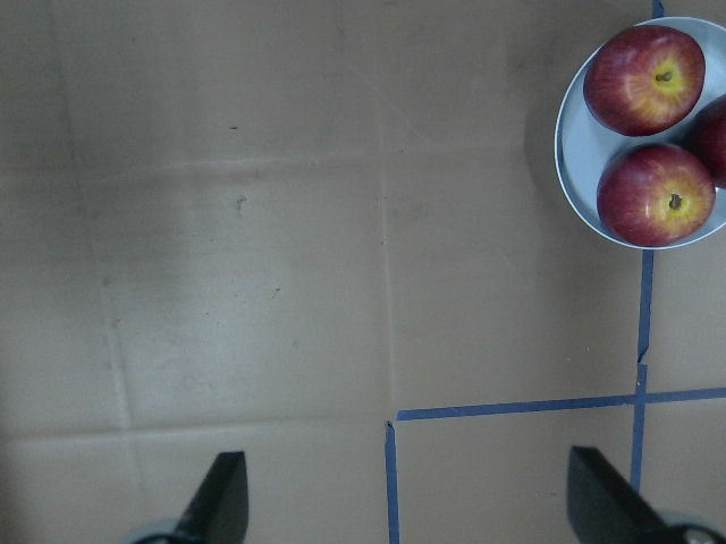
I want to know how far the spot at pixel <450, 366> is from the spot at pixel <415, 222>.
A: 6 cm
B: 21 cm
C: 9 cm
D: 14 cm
D
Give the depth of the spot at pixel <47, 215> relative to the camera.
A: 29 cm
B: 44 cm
B
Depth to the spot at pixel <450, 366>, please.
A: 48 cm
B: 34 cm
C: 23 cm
A
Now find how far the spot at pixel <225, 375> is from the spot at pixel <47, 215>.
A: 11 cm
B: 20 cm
B
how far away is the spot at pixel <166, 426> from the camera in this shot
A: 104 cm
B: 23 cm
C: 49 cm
C
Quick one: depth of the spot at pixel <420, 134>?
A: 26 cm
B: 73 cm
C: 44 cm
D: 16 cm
C
